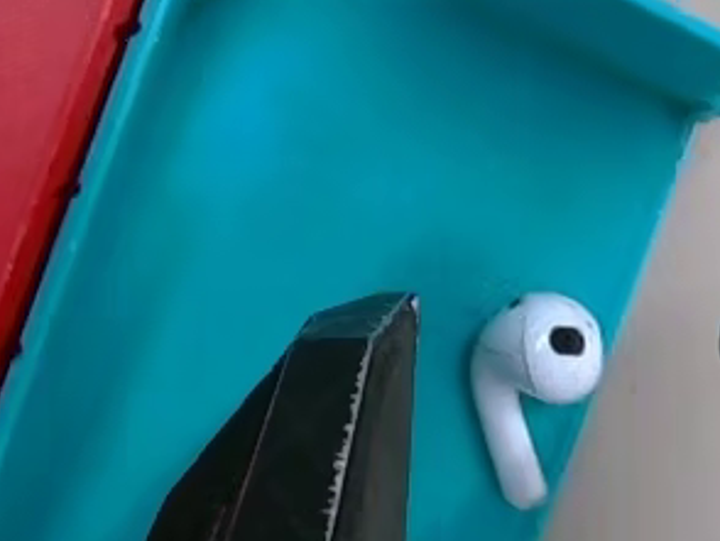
[request] Estimate how far from the lens the point at column 11, row 157 is. (in centimeters) Digits only.
[reply] 12.4
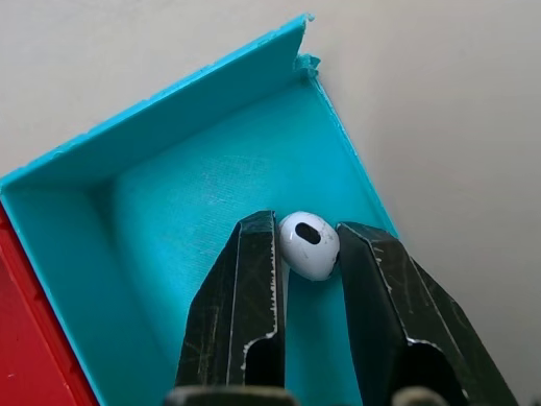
[request] Estimate how far from the lens the point at column 37, row 6 is. (in centimeters) Digits only.
[reply] 12.4
